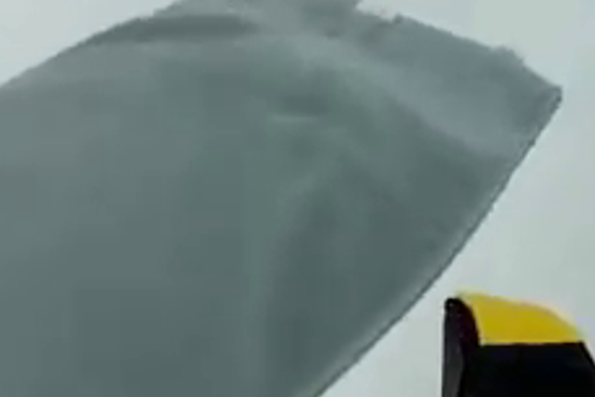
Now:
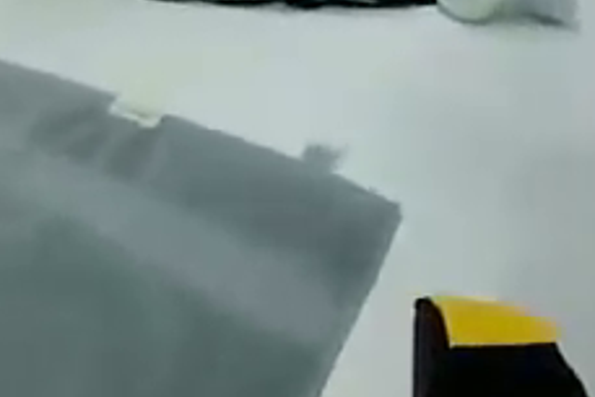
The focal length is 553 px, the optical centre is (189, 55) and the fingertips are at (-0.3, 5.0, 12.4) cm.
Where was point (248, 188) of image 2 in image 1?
[456, 66]
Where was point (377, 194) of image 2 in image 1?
[547, 81]
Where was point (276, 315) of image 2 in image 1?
[464, 146]
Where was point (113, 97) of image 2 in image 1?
[358, 0]
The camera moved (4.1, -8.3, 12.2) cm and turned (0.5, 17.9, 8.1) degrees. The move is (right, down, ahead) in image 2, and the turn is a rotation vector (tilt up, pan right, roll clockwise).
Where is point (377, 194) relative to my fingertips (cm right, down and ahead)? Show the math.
Match in image 1: (547, 81)
Lens distortion: too large to triangulate
Estimated depth ≈ 29.2 cm
Right of the camera ≈ 10.6 cm
Down from the camera ≈ 7.9 cm
Offset = (right, down, depth) - fingertips = (10.6, 7.9, 29.2) - (-0.3, 5.0, 12.4) = (10.9, 2.9, 16.8) cm
Between the fingers? no
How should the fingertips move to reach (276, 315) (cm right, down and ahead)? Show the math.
Match in image 1: (464, 146)
Lens distortion: too large to triangulate
Estimated depth ≈ 23.8 cm
Right of the camera ≈ 4.1 cm
Down from the camera ≈ 12.3 cm
Offset = (right, down, depth) - fingertips = (4.1, 12.3, 23.8) - (-0.3, 5.0, 12.4) = (4.4, 7.3, 11.4) cm
Between the fingers? no
